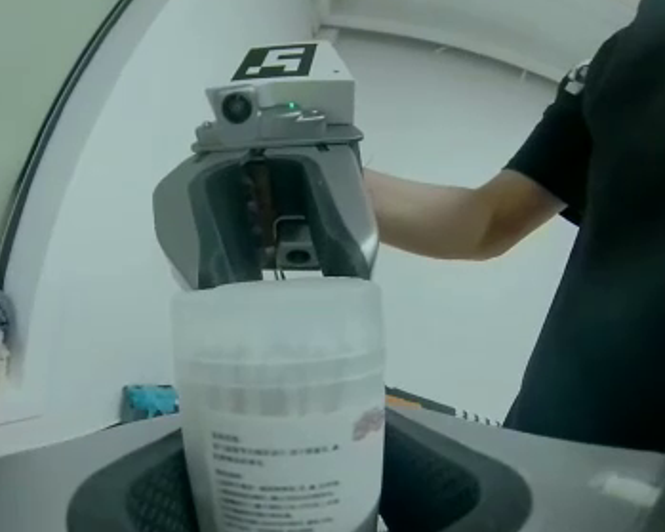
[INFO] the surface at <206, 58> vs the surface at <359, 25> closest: the surface at <206, 58>
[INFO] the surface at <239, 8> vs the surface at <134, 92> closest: the surface at <134, 92>
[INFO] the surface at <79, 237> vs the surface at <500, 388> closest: the surface at <79, 237>
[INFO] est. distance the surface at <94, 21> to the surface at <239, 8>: 24.9 inches
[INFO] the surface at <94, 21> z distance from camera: 24.3 inches
